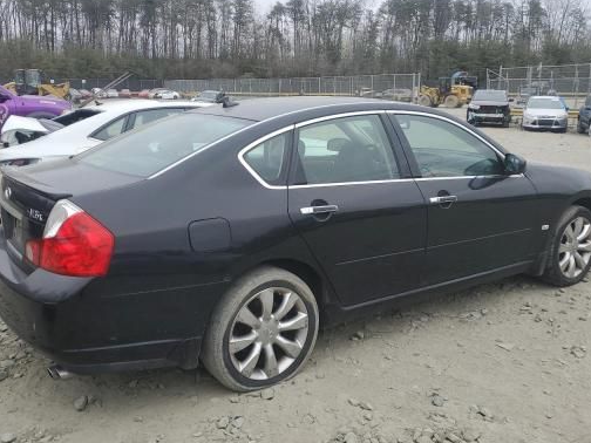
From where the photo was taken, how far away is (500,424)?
3.05 metres

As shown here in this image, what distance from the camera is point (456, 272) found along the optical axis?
13.7 ft

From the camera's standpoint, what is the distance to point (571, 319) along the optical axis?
14.4 ft

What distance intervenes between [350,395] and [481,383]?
77cm

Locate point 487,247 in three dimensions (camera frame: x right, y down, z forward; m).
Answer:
(1.36, 0.19, 4.31)

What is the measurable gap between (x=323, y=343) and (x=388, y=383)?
2.09ft

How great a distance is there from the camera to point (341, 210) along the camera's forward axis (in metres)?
3.49

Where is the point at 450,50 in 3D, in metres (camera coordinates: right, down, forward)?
(18.40, -20.20, 72.32)

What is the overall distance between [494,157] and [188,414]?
2796mm

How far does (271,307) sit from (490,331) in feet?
5.74

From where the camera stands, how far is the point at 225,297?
312cm

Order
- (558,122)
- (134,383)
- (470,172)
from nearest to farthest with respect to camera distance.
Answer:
(134,383) < (470,172) < (558,122)

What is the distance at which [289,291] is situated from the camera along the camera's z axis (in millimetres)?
3342

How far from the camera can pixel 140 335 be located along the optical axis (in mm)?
2910

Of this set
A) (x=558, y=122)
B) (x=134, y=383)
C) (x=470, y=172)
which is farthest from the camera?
(x=558, y=122)

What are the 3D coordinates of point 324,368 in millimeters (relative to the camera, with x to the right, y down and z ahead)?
(172, 879, 3632)

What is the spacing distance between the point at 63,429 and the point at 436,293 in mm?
2432

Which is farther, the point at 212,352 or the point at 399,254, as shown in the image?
the point at 399,254

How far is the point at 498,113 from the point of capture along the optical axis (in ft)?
84.8

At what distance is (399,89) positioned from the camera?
42376 millimetres

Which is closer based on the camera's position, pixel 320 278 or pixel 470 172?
pixel 320 278

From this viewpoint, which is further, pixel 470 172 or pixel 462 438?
pixel 470 172

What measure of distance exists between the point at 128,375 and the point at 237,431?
88 centimetres
